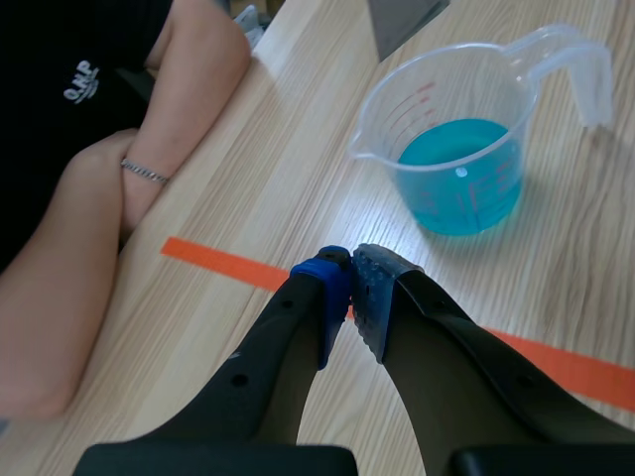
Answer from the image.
Input: Is pixel [337, 412] in front of pixel [284, 304], as seen from the camera?
[1] Yes [2] No
Output: [2]
Input: Is pixel [460, 368] in front of pixel [81, 432], as seen from the camera?
[1] No [2] Yes
Output: [2]
Input: Is pixel [528, 212] in front of pixel [103, 293], as seen from the camera?
[1] No [2] Yes
Output: [2]
Input: Estimate the camera's range to pixel [323, 46].
[1] 0.999 m [2] 0.668 m [3] 1.495 m [4] 0.446 m
Output: [4]
Input: How far does pixel [337, 412] sit from pixel [81, 432]?
[1] 0.466 m [2] 0.230 m
Output: [2]
Input: Let me check the distance from pixel [323, 46] to pixel [103, 293].
[1] 0.717 m [2] 0.356 m [3] 0.176 m
Output: [2]
Input: How far is it from pixel [284, 304] over to pixel [528, 212]?
[1] 0.212 m [2] 0.099 m
Output: [1]
